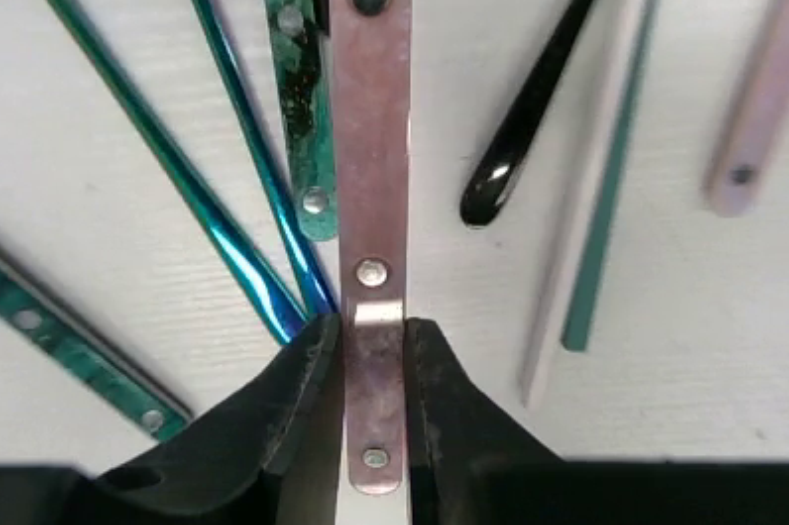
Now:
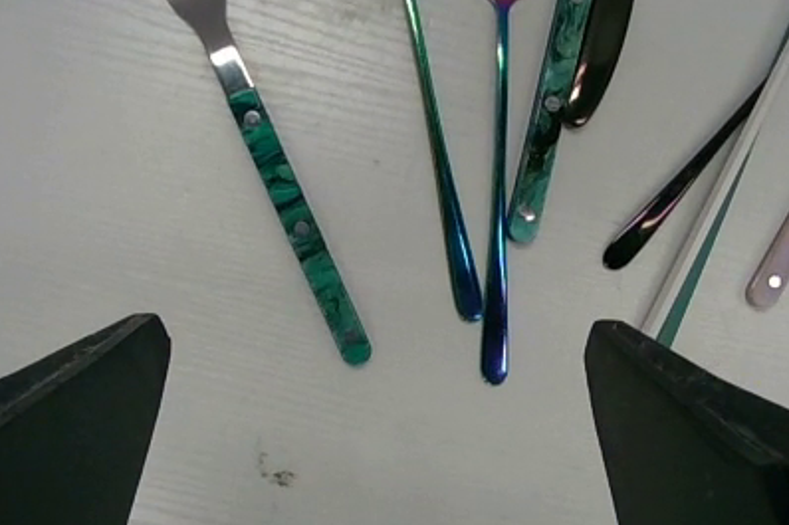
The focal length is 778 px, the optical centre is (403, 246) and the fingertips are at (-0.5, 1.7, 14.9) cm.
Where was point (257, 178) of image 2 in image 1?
out of view
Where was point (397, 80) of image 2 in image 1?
[58, 57]
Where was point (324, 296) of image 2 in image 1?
[98, 384]
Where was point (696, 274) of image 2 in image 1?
[609, 202]
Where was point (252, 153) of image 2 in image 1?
out of view
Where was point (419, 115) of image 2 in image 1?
[109, 99]
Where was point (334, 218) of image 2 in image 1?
[63, 279]
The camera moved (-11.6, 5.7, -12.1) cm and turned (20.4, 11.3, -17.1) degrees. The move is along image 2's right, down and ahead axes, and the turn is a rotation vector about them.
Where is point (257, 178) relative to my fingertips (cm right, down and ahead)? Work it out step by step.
In image 1: out of view, so can't triangulate
Estimated depth ≈ 30.1 cm
Right of the camera = (x - centre x) × depth / focal length = (257 - 403) × 30.1 / 778 = -5.6 cm
Down from the camera = (y - centre y) × depth / focal length = (178 - 246) × 30.1 / 778 = -2.6 cm
Offset = (right, down, depth) - fingertips = (-5.6, -2.6, 30.1) - (-0.5, 1.7, 14.9) = (-5.1, -4.3, 15.2) cm
Would the fingertips close on that exact spot? no
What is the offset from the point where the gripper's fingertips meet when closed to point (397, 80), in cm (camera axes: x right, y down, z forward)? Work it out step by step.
In image 1: (58, 57)
Lens distortion: small
Without the rotation = (58, 57) rotated by (-20.4, -11.3, 17.1) degrees = (-86, 207)
Parallax in x = -86 - 397 = -483 px
Pixels from centre = -86 - 403 = -489 px
Depth = (focal length × move right - pixels from centre × move ahead) / parallax = (778 × (-11.6) - (-489) × (-12.1)) / (-483) = (-9024.8 - 5916.9) / (-483) = -14941.7 / (-483) = 30.9 cm
Right of the camera = (x - centre x) × depth / focal length = (397 - 403) × 30.9 / 778 = -0.2 cm
Down from the camera = (y - centre y) × depth / focal length = (80 - 246) × 30.9 / 778 = -6.6 cm
Offset = (right, down, depth) - fingertips = (-0.2, -6.6, 30.9) - (-0.5, 1.7, 14.9) = (0.3, -8.3, 16.0) cm
Would the fingertips close on that exact spot? no
